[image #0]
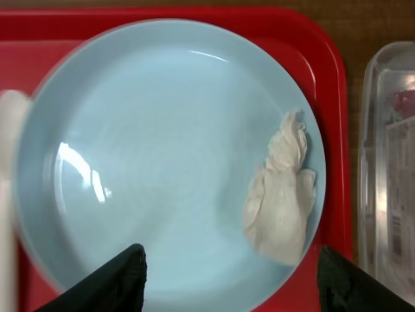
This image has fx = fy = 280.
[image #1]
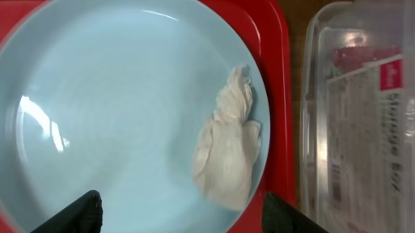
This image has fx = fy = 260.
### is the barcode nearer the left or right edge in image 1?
Right

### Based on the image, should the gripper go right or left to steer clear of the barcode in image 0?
Left

